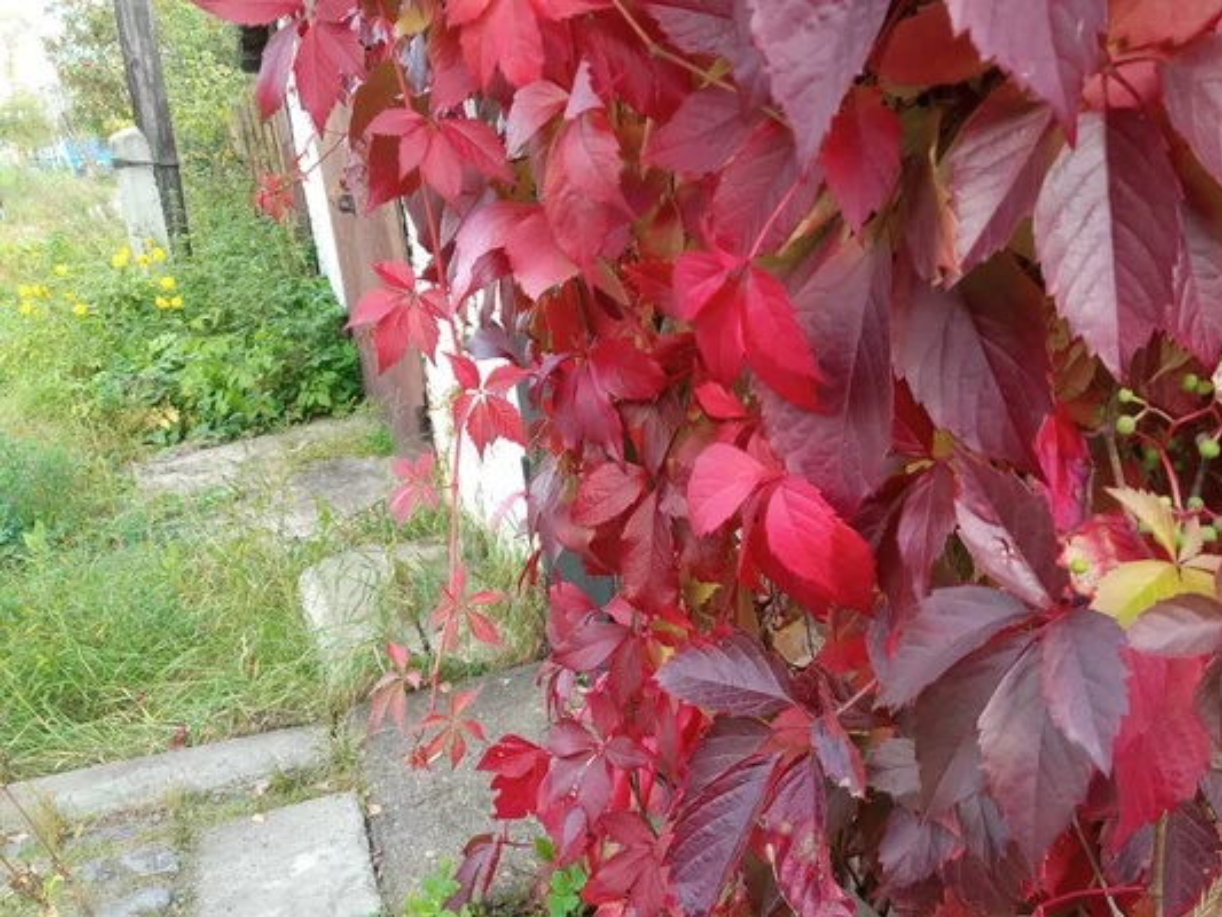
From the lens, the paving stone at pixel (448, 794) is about 180cm away.
